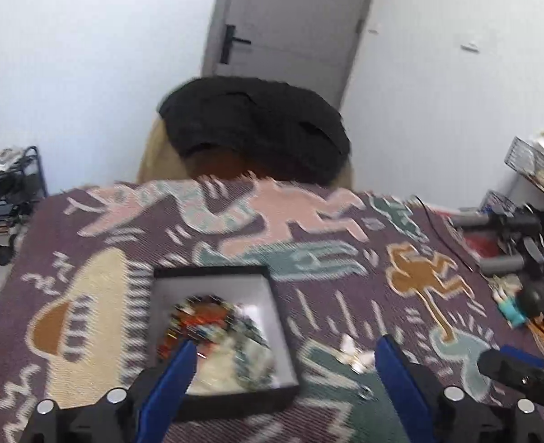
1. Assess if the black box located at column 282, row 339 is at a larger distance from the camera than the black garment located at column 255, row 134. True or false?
false
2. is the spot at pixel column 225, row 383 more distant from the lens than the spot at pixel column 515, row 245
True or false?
false
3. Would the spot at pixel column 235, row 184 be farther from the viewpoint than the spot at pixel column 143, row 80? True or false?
false
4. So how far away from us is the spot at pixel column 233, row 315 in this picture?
0.225 meters or so.
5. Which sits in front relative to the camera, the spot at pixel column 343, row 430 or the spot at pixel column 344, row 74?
The spot at pixel column 343, row 430 is closer to the camera.
